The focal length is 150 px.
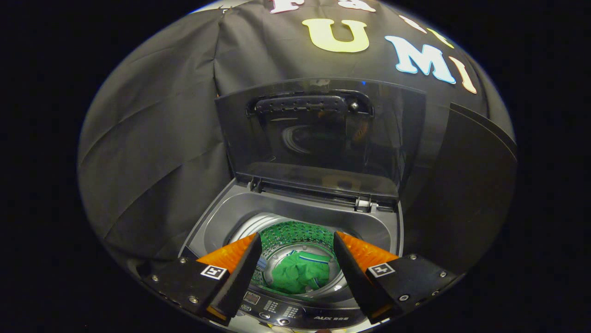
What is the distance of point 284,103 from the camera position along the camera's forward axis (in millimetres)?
204

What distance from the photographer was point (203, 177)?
618 millimetres

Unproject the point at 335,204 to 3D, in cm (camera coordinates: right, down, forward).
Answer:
(6.6, 6.7, 26.6)

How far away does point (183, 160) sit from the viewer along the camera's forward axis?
519 millimetres

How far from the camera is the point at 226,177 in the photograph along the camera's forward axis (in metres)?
0.717

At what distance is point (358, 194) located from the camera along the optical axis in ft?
0.890

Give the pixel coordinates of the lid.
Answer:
(318, 138)

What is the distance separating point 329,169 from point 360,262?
20.3cm

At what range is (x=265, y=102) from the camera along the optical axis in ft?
0.694

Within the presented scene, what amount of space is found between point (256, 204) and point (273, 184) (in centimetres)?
6.2

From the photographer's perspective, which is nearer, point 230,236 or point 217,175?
point 230,236

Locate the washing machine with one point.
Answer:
[295, 221]

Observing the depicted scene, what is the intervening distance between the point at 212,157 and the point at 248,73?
1.588 ft

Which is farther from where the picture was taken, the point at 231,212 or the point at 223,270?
the point at 231,212

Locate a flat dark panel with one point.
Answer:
(471, 199)

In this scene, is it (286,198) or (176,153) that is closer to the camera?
(286,198)

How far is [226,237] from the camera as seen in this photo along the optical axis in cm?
25.0

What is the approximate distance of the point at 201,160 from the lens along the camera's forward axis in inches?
23.23

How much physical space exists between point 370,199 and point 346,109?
0.191m

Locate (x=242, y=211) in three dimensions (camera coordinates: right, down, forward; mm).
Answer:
(-121, 94, 298)
